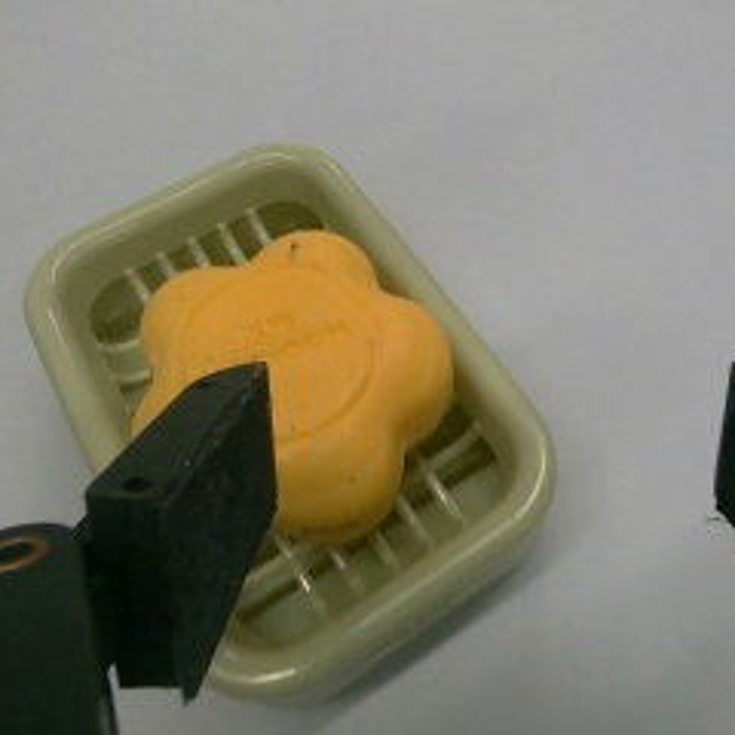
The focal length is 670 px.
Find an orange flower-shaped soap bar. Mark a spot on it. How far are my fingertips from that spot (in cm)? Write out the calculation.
Where the fingertips would meet: pixel (482, 412), depth ≈ 11.4 cm
Orange flower-shaped soap bar: pixel (298, 313), depth ≈ 12.9 cm
Forward = object depth - fingertip depth = 12.9 - 11.4 = 1.5 cm
Right of the fingertips ≈ -3.4 cm
Down from the fingertips ≈ -1.8 cm
Straight-line distance = sqrt(forward^2 + right^2 + down^2) = sqrt(1.5^2 + (-3.4)^2 + (-1.8)^2) = 4.1 cm
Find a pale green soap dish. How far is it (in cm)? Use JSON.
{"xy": [298, 614], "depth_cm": 14.7}
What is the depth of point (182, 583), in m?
0.07
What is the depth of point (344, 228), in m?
0.17
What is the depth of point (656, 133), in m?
0.22
